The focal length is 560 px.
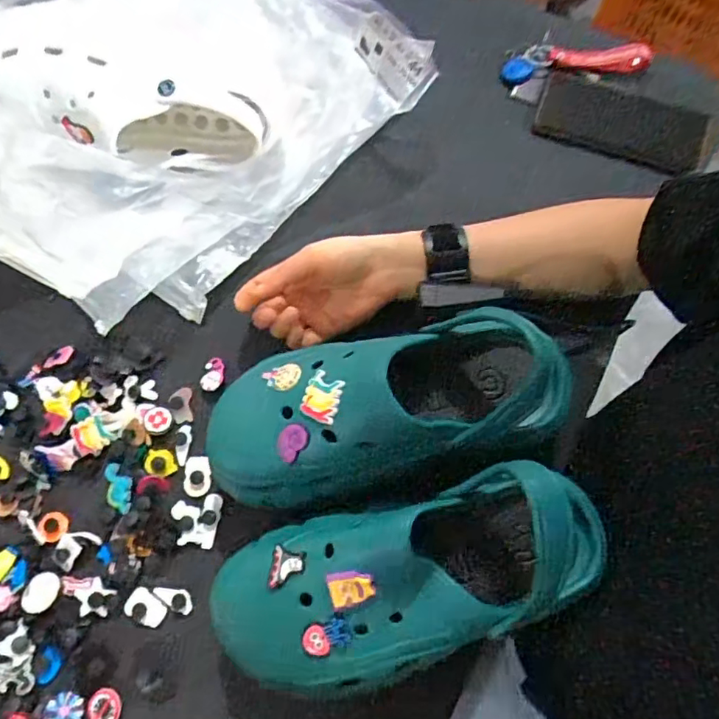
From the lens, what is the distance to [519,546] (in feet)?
1.23

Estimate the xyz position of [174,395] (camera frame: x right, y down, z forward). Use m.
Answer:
(-0.158, 0.030, 0.473)

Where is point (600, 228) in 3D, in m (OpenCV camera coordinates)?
(0.197, -0.107, 0.455)

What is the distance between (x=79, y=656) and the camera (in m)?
0.41

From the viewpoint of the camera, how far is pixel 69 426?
453 millimetres

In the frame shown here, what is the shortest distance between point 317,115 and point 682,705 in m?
0.64

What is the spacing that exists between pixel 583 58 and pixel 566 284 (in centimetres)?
27.4

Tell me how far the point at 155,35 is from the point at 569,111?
39.4 centimetres

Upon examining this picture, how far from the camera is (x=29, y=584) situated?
41.5 cm

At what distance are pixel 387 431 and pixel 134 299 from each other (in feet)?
0.90

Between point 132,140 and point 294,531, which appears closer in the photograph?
point 294,531

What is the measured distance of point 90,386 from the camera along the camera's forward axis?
0.47 meters

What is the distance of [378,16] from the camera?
0.48 meters

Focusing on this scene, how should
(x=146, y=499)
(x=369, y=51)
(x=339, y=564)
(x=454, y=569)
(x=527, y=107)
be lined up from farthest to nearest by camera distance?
(x=527, y=107) > (x=369, y=51) > (x=146, y=499) > (x=454, y=569) > (x=339, y=564)

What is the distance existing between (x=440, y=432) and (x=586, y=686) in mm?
330

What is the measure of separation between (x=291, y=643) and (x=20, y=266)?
345 mm

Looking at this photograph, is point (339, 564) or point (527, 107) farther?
point (527, 107)

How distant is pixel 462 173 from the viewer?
22.18 inches

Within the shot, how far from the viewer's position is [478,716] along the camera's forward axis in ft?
1.95

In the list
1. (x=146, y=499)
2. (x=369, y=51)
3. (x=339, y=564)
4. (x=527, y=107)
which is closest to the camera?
(x=339, y=564)

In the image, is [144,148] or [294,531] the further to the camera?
[144,148]

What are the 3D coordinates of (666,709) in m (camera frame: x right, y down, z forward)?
(0.272, 0.310, 0.492)

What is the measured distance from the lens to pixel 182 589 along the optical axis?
42.2cm
